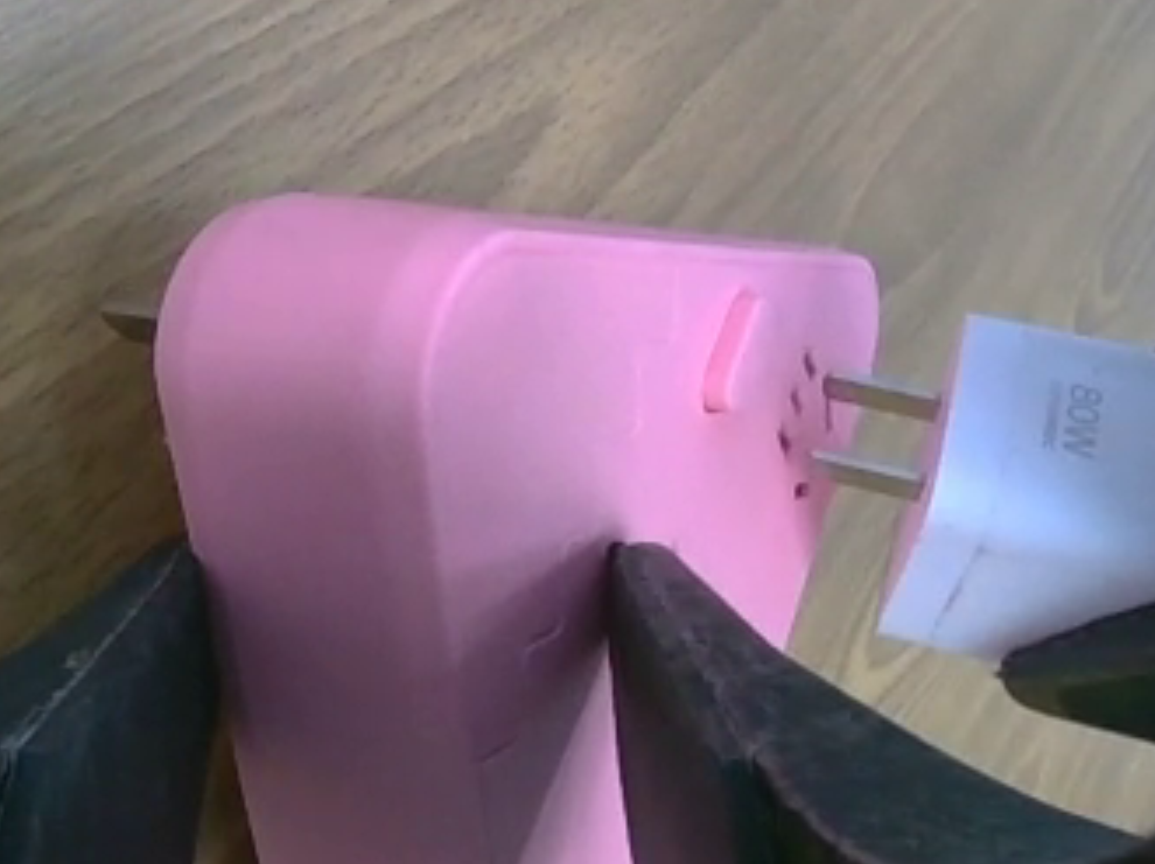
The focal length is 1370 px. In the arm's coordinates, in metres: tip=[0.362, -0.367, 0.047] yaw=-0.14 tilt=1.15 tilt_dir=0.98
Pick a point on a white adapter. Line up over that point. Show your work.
White adapter: pixel (1100, 480)
Going straight down, the gripper lands at: (414, 563)
Error right in the image ≈ 0.070 m
Error up in the image ≈ 0.009 m
Image right, in the arm's axes = (cos(yaw), sin(yaw)) = (cos(-0.14), sin(-0.14)) = (0.990, -0.140)
Image up, in the arm's axes = (-sin(yaw), cos(yaw)) = (0.140, 0.990)
Move = error right × image right + error up × image up = 0.070 × (0.990, -0.140) + 0.009 × (0.140, 0.990) = (0.071, -0.001) m
Goal = tip + move = (0.362, -0.367) + (0.071, -0.001) = (0.433, -0.368) m
Distance to move = √(0.071² + (-0.001)²) = 0.071 m
Lined up to begin with (within 0.02 m)? 0.071 ≥ 0.02, so no
